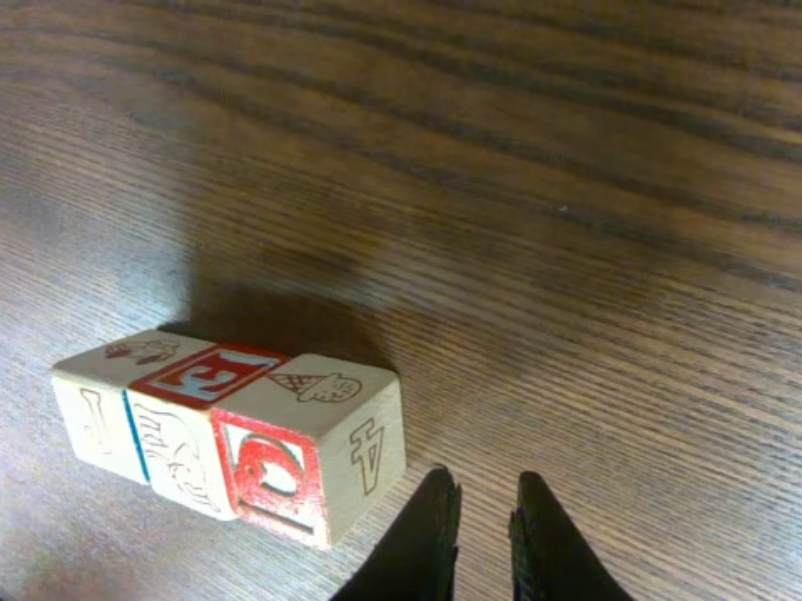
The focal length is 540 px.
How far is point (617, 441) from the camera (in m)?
0.112
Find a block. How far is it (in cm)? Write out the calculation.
Position in the image: (94, 374)
Edges: (83, 460), (143, 333)
Size in pixels = √((143 − 83)² + (460 − 333)²) = 140 px
Physical size ≈ 3.7 cm
Depth = focal length × physical size ÷ size in pixels = 540 × 3.7 ÷ 140 = 14.3 cm
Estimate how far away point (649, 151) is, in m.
0.093
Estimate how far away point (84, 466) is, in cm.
22.0
